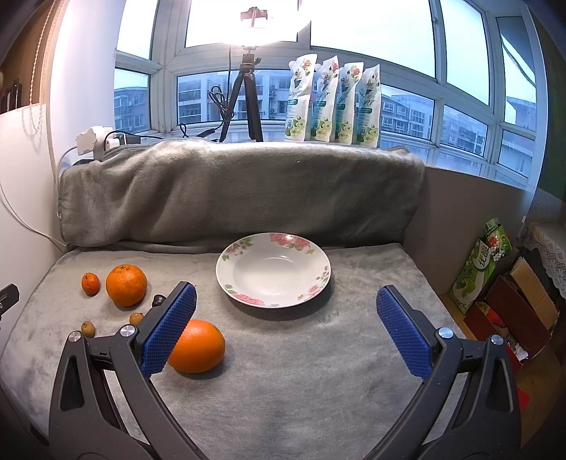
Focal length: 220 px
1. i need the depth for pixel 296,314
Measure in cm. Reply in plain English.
It's roughly 29.0 cm from the lens.
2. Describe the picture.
Blue and black gripper fingers reach over a grey cloth-covered surface with round fruit and a floral dish, in front of large windows.
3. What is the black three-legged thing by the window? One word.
Tripod
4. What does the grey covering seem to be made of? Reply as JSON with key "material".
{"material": "fabric"}
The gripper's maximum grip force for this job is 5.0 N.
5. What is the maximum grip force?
5.0 N
